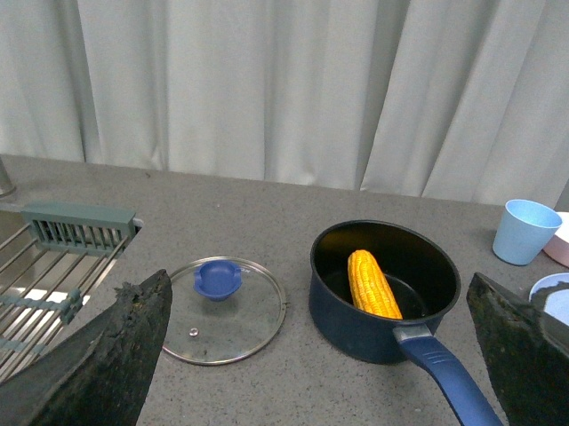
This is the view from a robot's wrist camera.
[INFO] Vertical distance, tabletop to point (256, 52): 25.1 cm.
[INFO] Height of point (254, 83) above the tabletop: 20.0 cm.
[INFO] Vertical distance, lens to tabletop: 35.1 cm.
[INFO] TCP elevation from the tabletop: 28.0 cm.
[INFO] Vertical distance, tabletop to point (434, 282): 4.7 cm.
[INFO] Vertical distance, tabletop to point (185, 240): 0.0 cm.
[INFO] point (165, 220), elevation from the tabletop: 0.0 cm.
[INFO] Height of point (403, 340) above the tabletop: 7.5 cm.
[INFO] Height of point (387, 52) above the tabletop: 26.5 cm.
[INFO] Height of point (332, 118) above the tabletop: 15.0 cm.
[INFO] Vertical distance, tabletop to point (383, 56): 25.8 cm.
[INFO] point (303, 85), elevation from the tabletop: 20.0 cm.
